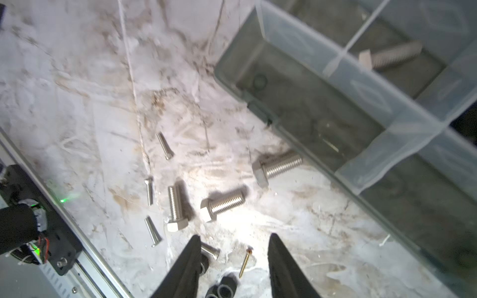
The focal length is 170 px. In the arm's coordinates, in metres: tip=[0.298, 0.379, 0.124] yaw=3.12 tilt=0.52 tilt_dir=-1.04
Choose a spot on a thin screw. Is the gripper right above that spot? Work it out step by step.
Thin screw: at (249, 250)
Where the gripper would land: (258, 191)
Gap right in the picture: about -0.011 m
Gap up in the picture: about -0.067 m
Picture right, in the arm's axes = (cos(yaw), sin(yaw)) = (cos(3.12), sin(3.12)) = (-1.000, 0.022)
Picture up, in the arm's axes = (-sin(yaw), cos(yaw)) = (-0.022, -1.000)
Move = gap right * picture right + gap up * picture up = -0.011 * (-1.000, 0.022) + (-0.067) * (-0.022, -1.000) = (0.012, 0.067) m
Target = tip + move = (0.298, 0.379) + (0.012, 0.067) = (0.310, 0.446) m
Distance to move = sqrt(0.012^2 + 0.067^2) = 0.068 m
Lined up (within 0.02 m)? 0.068 >= 0.02, so no
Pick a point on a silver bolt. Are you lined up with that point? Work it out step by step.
Silver bolt: at (178, 221)
Where the gripper would land: (258, 191)
Gap right in the picture: about -0.093 m
Gap up in the picture: about -0.036 m
Picture right, in the arm's axes = (cos(yaw), sin(yaw)) = (cos(3.12), sin(3.12)) = (-1.000, 0.022)
Picture up, in the arm's axes = (-sin(yaw), cos(yaw)) = (-0.022, -1.000)
Move = gap right * picture right + gap up * picture up = -0.093 * (-1.000, 0.022) + (-0.036) * (-0.022, -1.000) = (0.094, 0.034) m
Target = tip + move = (0.298, 0.379) + (0.094, 0.034) = (0.392, 0.413) m
Distance to move = sqrt(0.094^2 + 0.034^2) = 0.100 m
Lined up (within 0.02 m)? 0.100 >= 0.02, so no
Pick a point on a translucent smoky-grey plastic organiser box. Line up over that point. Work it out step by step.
Translucent smoky-grey plastic organiser box: at (365, 121)
Where the gripper would land: (258, 191)
Gap right in the picture: about 0.102 m
Gap up in the picture: about 0.071 m
Picture right, in the arm's axes = (cos(yaw), sin(yaw)) = (cos(3.12), sin(3.12)) = (-1.000, 0.022)
Picture up, in the arm's axes = (-sin(yaw), cos(yaw)) = (-0.022, -1.000)
Move = gap right * picture right + gap up * picture up = 0.102 * (-1.000, 0.022) + 0.071 * (-0.022, -1.000) = (-0.104, -0.069) m
Target = tip + move = (0.298, 0.379) + (-0.104, -0.069) = (0.194, 0.310) m
Distance to move = sqrt((-0.104)^2 + (-0.069)^2) = 0.125 m
Already lined up (within 0.02 m)? 0.125 >= 0.02, so no
